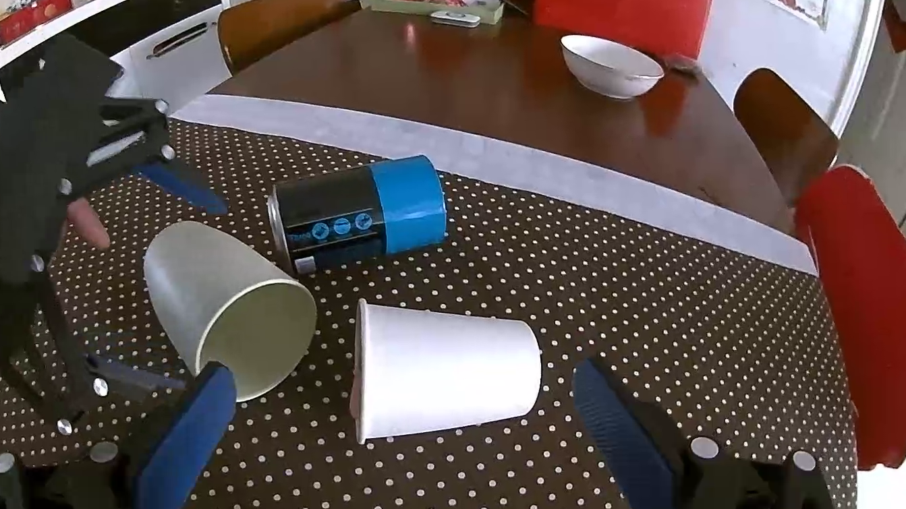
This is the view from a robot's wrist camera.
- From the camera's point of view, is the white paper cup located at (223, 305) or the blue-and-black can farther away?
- The blue-and-black can.
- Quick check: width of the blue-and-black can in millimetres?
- 60 mm.
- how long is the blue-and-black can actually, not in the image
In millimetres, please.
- 115 mm.
